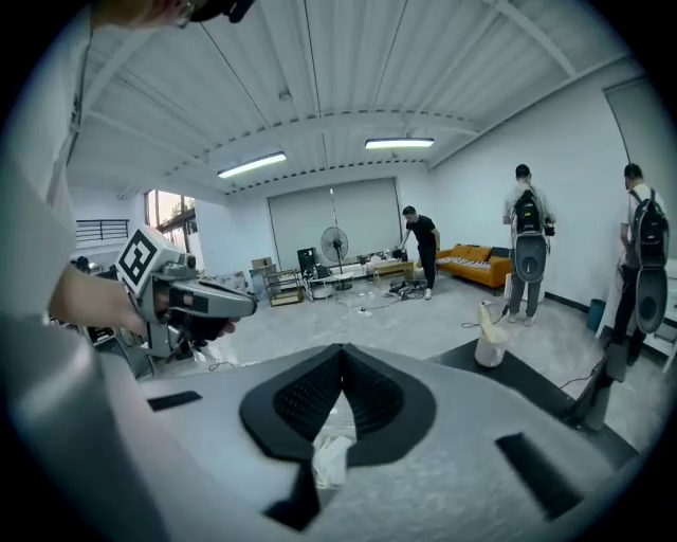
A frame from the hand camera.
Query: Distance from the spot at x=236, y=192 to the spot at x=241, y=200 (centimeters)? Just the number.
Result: 31.5
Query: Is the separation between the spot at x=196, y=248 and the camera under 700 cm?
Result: Yes.
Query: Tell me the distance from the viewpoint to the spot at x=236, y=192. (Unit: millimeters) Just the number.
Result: 3783
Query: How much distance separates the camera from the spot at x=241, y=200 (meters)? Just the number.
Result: 3.843
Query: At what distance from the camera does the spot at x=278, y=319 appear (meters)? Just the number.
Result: 2.621
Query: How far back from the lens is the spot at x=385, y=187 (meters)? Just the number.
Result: 4.076
